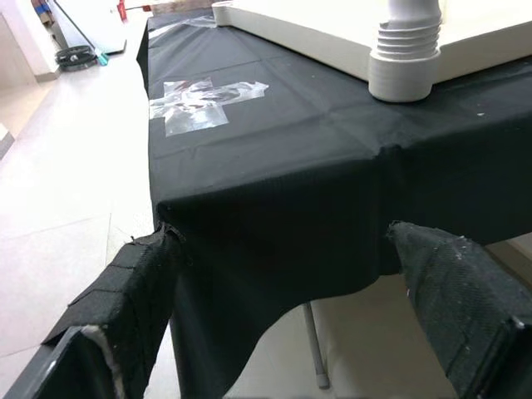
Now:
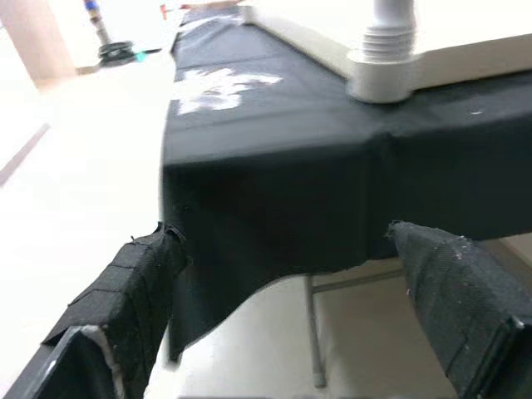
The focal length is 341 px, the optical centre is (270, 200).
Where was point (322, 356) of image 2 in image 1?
[322, 358]
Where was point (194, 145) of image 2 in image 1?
[187, 175]
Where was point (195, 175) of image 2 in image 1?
[192, 210]
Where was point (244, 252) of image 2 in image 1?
[252, 287]
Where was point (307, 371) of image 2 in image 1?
[308, 376]
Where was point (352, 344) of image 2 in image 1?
[350, 343]
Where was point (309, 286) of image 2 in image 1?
hidden
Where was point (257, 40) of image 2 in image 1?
[233, 42]
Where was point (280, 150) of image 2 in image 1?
[284, 174]
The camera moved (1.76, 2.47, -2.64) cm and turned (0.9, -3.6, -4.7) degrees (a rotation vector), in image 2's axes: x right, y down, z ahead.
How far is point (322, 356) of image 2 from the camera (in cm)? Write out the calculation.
Match in image 1: (322, 358)
Lens distortion: small
Without the rotation = (322, 358) rotated by (-0.9, 3.6, 4.7) degrees = (331, 371)
Disparity in y = 371 − 356 = 15 px
Pixels from centre = 371 − 200 = 171 px
Depth = (focal length × move down − pixels from centre × move ahead) / disparity = (341 × 2.47 − 171 × (-2.64)) / 15 = (842.27 − (-451.44)) / 15 = 1293.71 / 15 = 86.2 cm
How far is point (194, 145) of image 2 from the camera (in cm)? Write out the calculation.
Match in image 1: (187, 175)
Lens distortion: small
Without the rotation = (187, 175) rotated by (-0.9, 3.6, 4.7) degrees = (212, 175)
Disparity in y = 175 − 145 = 30 px
Pixels from centre = 175 − 200 = -25 px
Depth = (focal length × move down − pixels from centre × move ahead) / disparity = (341 × 2.47 − (-25) × (-2.64)) / 30 = (842.27 − 66) / 30 = 776.27 / 30 = 25.9 cm
